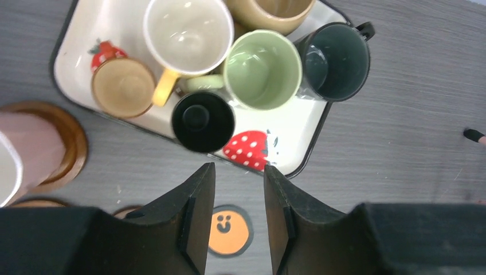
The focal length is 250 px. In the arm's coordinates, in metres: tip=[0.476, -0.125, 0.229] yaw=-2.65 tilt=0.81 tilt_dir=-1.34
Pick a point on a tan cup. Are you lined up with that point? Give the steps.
Tan cup: pixel (255, 11)
Spot straight below the gripper: (208, 144)
Error right in the image ≈ 0.050 m
Error up in the image ≈ 0.141 m
Image right, in the arm's axes = (cos(yaw), sin(yaw)) = (cos(-2.65), sin(-2.65)) = (-0.882, -0.472)
Image up, in the arm's axes = (-sin(yaw), cos(yaw)) = (0.472, -0.882)
Move = error right × image right + error up × image up = 0.050 × (-0.882, -0.472) + 0.141 × (0.472, -0.882) = (0.022, -0.148) m
New position = tip + move = (0.476, -0.125) + (0.022, -0.148) = (0.498, -0.273) m
Length of the move = √(0.022² + (-0.148)²) = 0.150 m
Lined up (within 0.02 m)? 0.150 ≥ 0.02, so no
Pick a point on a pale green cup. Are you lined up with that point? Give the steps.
Pale green cup: pixel (260, 77)
Spot straight below the gripper: (208, 144)
Error right in the image ≈ 0.085 m
Error up in the image ≈ 0.086 m
Image right, in the arm's axes = (cos(yaw), sin(yaw)) = (cos(-2.65), sin(-2.65)) = (-0.882, -0.472)
Image up, in the arm's axes = (-sin(yaw), cos(yaw)) = (0.472, -0.882)
Move = error right × image right + error up × image up = 0.085 × (-0.882, -0.472) + 0.086 × (0.472, -0.882) = (-0.034, -0.116) m
New position = tip + move = (0.476, -0.125) + (-0.034, -0.116) = (0.442, -0.241) m
Length of the move = √((-0.034)² + (-0.116)²) = 0.121 m
Lined up (within 0.02 m)? 0.121 ≥ 0.02, so no
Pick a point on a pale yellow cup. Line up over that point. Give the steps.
Pale yellow cup: pixel (188, 26)
Spot straight below the gripper: (208, 144)
Error right in the image ≈ -0.019 m
Error up in the image ≈ 0.126 m
Image right, in the arm's axes = (cos(yaw), sin(yaw)) = (cos(-2.65), sin(-2.65)) = (-0.882, -0.472)
Image up, in the arm's axes = (-sin(yaw), cos(yaw)) = (0.472, -0.882)
Move = error right × image right + error up × image up = -0.019 × (-0.882, -0.472) + 0.126 × (0.472, -0.882) = (0.076, -0.102) m
New position = tip + move = (0.476, -0.125) + (0.076, -0.102) = (0.552, -0.227) m
Length of the move = √(0.076² + (-0.102)²) = 0.127 m
Lined up before the move (within 0.02 m)? 0.127 ≥ 0.02, so no
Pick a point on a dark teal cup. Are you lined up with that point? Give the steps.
Dark teal cup: pixel (333, 48)
Spot straight below the gripper: (208, 144)
Error right in the image ≈ 0.177 m
Error up in the image ≈ 0.123 m
Image right, in the arm's axes = (cos(yaw), sin(yaw)) = (cos(-2.65), sin(-2.65)) = (-0.882, -0.472)
Image up, in the arm's axes = (-sin(yaw), cos(yaw)) = (0.472, -0.882)
Move = error right × image right + error up × image up = 0.177 × (-0.882, -0.472) + 0.123 × (0.472, -0.882) = (-0.098, -0.192) m
New position = tip + move = (0.476, -0.125) + (-0.098, -0.192) = (0.378, -0.317) m
Length of the move = √((-0.098)² + (-0.192)²) = 0.216 m
Lined up (within 0.02 m)? 0.216 ≥ 0.02, so no
